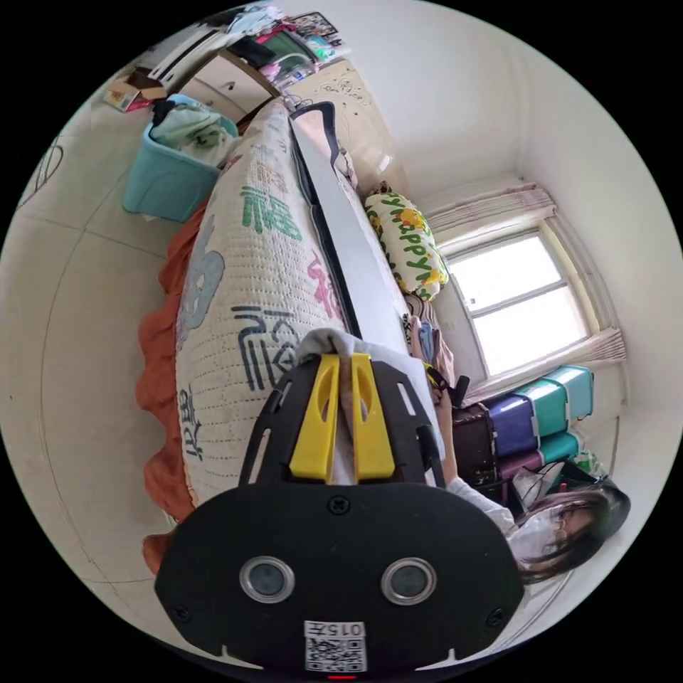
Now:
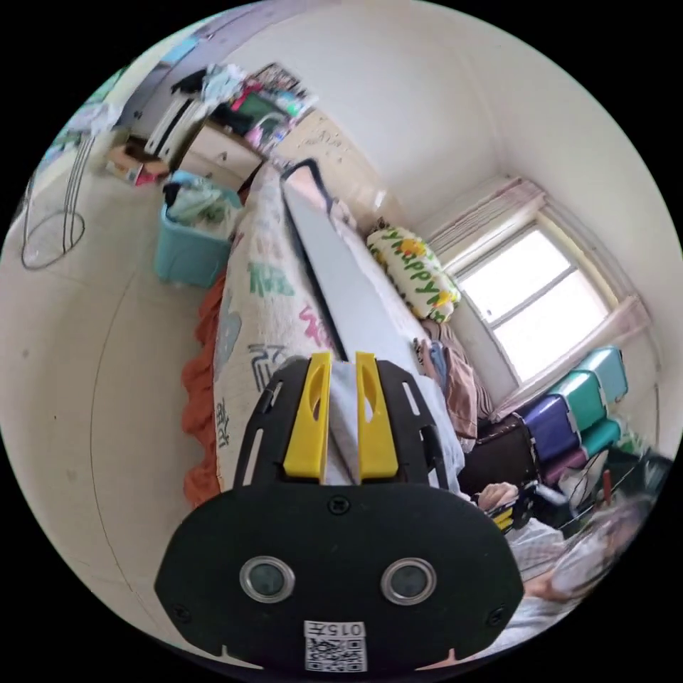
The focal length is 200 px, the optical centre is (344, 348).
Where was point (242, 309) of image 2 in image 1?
[227, 248]
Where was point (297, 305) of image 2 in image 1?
[304, 255]
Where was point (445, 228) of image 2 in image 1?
[446, 208]
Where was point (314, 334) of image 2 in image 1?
[323, 298]
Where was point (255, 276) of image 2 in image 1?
[252, 205]
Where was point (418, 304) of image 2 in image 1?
[407, 277]
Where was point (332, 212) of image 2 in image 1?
[335, 163]
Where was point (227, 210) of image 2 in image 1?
[222, 136]
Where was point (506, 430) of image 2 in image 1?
[471, 419]
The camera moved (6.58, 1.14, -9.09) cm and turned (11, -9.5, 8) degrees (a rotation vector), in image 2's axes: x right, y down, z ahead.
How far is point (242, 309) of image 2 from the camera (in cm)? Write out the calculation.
Same point in image 1: (227, 248)
Lens distortion: too large to triangulate
Depth by eye: about 30.1 cm
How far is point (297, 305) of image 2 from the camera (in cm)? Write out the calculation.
Same point in image 1: (304, 255)
Lens distortion: too large to triangulate
Depth by eye: about 37.0 cm
